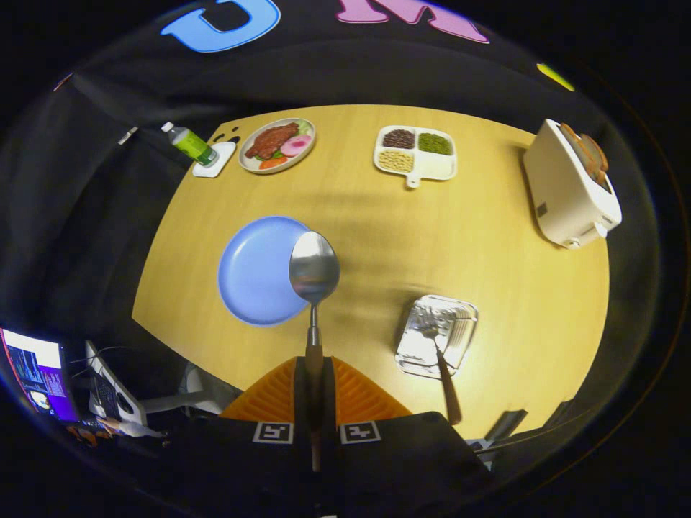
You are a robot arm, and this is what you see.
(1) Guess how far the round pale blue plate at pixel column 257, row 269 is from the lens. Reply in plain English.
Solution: Relative to the camera, the round pale blue plate at pixel column 257, row 269 sits at a depth of 40.5 cm.
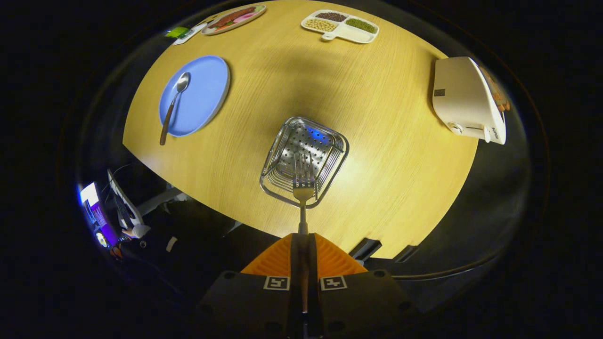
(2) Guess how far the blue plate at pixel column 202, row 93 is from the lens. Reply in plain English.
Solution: Relative to the camera, the blue plate at pixel column 202, row 93 sits at a depth of 22.0 cm.
